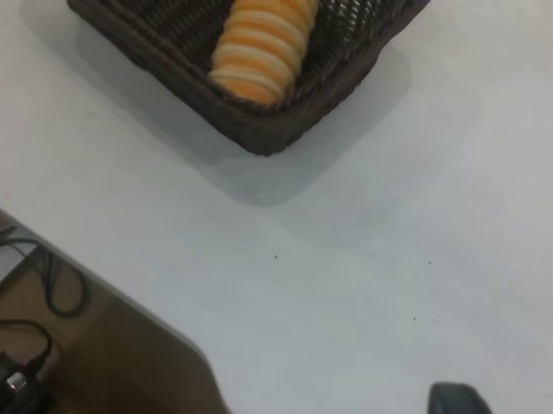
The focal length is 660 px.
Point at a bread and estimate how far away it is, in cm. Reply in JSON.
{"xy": [260, 49], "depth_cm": 46.8}
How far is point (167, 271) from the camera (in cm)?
45.9
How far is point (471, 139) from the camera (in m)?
0.52
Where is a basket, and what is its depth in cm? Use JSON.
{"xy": [285, 116], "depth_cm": 42.2}
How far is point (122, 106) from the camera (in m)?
0.52
